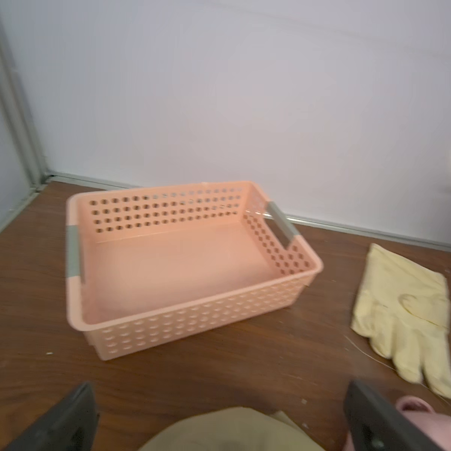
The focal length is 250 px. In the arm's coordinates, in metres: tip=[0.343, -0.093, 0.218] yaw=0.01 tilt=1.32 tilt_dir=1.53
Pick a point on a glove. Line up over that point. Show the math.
Glove: at (402, 307)
Spot straight below the gripper: below the picture
Gap right in the picture ≈ 0.339 m
Gap up in the picture ≈ 0.203 m
Picture right, in the arm's axes = (cos(yaw), sin(yaw)) = (cos(0.01), sin(0.01)) = (1.000, 0.010)
Picture up, in the arm's axes = (-sin(yaw), cos(yaw)) = (-0.010, 1.000)
Move = gap right × picture right + gap up × picture up = 0.339 × (1.000, 0.010) + 0.203 × (-0.010, 1.000) = (0.337, 0.206) m
Goal = tip + move = (0.343, -0.093) + (0.337, 0.206) = (0.680, 0.113) m
Distance to move = √(0.337² + 0.206²) = 0.395 m
Lined up before moving (within 0.02 m)? 0.395 ≥ 0.02, so no
